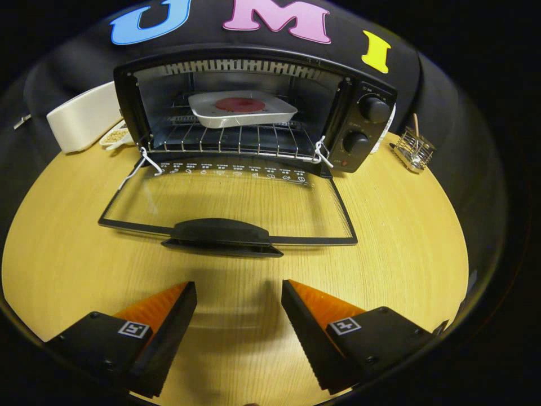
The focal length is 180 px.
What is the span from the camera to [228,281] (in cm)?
15.4

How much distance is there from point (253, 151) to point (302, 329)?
218 mm

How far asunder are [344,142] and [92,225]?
1.181 feet

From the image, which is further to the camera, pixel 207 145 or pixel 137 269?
pixel 207 145

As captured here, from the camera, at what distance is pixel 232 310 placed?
13.6 cm

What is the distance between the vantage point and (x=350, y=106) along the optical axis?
173 mm

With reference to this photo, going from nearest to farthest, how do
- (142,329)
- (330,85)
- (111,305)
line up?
(142,329), (111,305), (330,85)

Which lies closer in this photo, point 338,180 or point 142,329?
point 142,329

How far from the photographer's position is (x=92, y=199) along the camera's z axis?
0.183m

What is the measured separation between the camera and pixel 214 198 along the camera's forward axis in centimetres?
21.1

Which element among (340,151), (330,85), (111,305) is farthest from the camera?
(340,151)

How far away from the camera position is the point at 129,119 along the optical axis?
0.153m

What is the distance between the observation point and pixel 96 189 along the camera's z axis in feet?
0.644

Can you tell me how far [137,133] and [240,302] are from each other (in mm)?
252

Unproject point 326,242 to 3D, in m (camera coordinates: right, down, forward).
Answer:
(0.056, 0.043, 0.172)

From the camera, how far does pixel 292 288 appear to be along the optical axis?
0.423 feet

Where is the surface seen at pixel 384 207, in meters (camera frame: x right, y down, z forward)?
(0.175, 0.005, 0.244)

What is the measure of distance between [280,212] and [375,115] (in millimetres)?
176

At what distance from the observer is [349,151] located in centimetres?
22.2

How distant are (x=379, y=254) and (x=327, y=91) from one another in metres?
0.241

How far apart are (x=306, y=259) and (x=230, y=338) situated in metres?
0.115

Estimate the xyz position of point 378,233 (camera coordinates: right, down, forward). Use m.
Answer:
(0.145, 0.043, 0.212)
